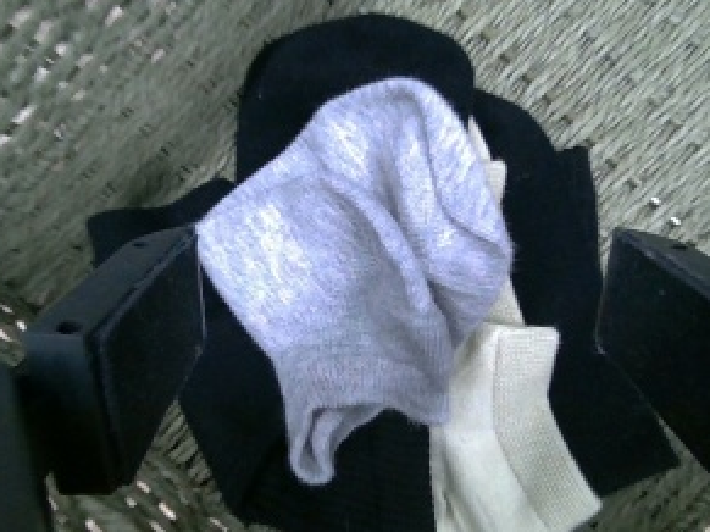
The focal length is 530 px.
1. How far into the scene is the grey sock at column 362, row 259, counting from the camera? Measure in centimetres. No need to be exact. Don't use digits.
fourteen centimetres
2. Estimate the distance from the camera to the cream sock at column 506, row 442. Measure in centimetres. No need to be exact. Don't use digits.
sixteen centimetres
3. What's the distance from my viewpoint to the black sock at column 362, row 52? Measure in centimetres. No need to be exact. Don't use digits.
sixteen centimetres
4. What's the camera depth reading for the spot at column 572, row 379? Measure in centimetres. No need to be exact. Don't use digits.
sixteen centimetres
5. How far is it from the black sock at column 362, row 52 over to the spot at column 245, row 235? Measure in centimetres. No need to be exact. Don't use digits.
seven centimetres
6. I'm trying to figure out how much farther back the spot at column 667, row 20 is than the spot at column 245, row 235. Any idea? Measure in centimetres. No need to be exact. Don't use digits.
three centimetres
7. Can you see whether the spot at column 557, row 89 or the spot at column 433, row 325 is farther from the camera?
the spot at column 557, row 89
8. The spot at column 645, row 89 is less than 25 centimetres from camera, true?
yes
